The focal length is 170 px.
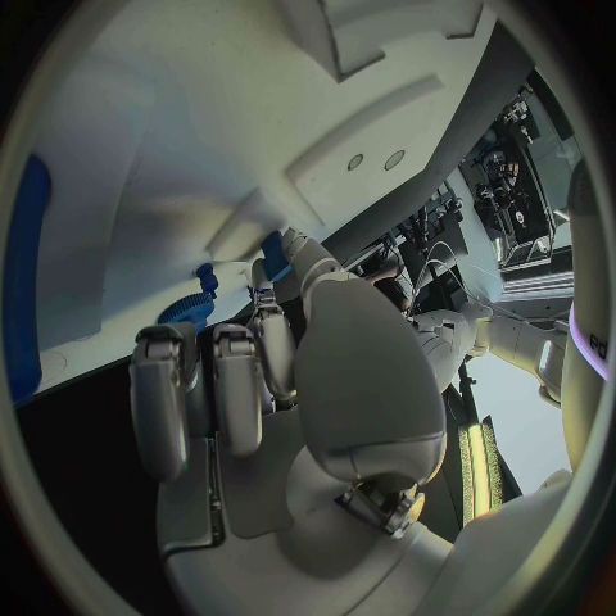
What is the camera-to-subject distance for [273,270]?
131mm

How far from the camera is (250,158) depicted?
6.7 centimetres

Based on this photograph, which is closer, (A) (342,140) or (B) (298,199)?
(A) (342,140)

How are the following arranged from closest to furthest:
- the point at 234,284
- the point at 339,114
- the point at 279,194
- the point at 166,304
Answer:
the point at 339,114, the point at 279,194, the point at 166,304, the point at 234,284

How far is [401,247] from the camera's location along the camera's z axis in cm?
120.3

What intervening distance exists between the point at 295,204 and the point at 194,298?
11.2cm

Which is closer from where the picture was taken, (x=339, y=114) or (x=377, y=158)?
(x=339, y=114)

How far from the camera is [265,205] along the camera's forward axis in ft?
0.308

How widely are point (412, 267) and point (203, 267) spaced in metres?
1.453

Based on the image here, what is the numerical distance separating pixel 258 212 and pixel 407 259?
143.1cm

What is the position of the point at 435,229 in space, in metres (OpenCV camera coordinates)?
(1.020, -0.487, 1.052)

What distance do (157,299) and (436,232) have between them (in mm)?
1549

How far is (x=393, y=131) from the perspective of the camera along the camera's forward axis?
0.264ft

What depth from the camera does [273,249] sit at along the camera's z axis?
12.8 centimetres

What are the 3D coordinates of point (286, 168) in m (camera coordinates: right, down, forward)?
(-0.009, -0.063, 0.086)

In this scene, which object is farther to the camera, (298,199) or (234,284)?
(234,284)

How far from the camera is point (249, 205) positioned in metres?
0.090

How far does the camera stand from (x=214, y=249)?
0.103 meters

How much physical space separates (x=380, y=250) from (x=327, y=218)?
1.524 m

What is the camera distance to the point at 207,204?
0.073 m

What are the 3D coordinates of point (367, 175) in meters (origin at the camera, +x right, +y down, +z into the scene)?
(0.053, -0.087, 0.120)

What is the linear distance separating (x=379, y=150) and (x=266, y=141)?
0.081 m

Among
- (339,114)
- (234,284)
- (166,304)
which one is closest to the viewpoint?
(339,114)
